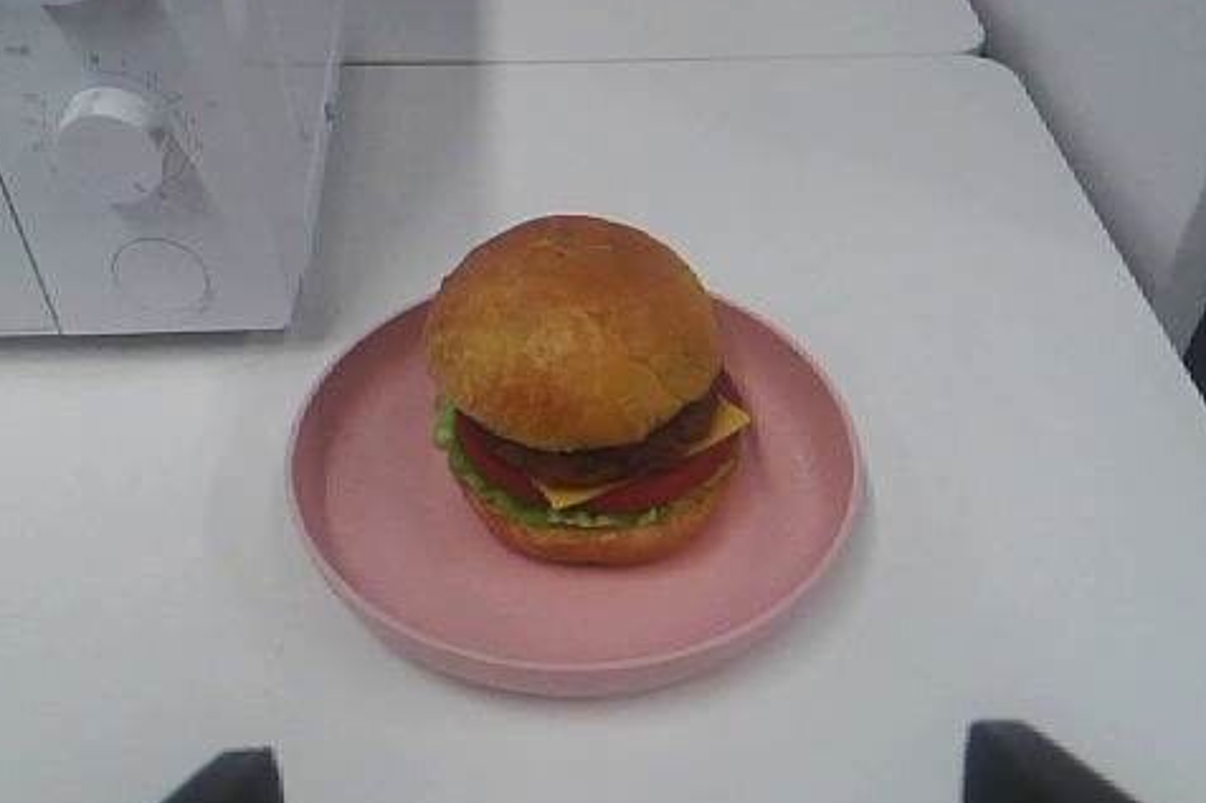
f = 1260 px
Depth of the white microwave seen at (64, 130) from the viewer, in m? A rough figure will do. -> Around 0.43 m.
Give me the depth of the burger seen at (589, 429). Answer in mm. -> The depth is 410 mm.
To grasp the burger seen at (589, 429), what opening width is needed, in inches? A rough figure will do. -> Around 4 in, I'd say.
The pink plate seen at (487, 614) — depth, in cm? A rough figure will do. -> Its depth is about 44 cm.
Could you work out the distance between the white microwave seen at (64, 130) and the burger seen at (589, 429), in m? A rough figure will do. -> I'd say 0.21 m.
